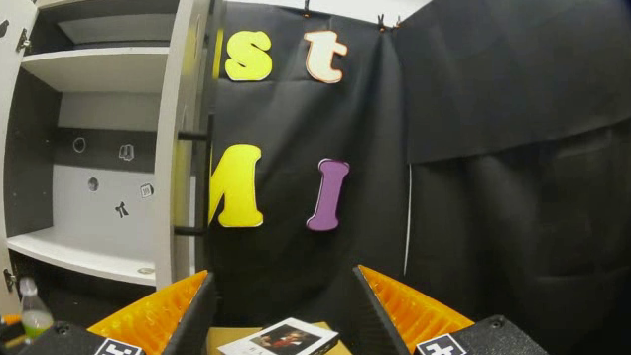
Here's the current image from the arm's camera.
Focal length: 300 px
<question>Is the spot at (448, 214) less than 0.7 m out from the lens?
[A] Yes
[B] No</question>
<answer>[B] No</answer>
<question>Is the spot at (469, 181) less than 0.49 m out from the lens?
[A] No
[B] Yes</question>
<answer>[A] No</answer>
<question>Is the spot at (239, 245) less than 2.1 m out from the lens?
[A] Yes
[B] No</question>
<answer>[A] Yes</answer>
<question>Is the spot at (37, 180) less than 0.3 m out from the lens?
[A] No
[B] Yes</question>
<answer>[A] No</answer>
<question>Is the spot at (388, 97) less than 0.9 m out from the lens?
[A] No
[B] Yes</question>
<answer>[A] No</answer>
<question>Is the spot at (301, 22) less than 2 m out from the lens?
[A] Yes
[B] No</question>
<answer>[A] Yes</answer>
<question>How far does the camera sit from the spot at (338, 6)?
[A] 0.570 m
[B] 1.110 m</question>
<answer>[B] 1.110 m</answer>
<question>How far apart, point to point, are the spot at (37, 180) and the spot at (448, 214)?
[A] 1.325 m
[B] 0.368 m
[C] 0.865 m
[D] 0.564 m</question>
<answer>[A] 1.325 m</answer>
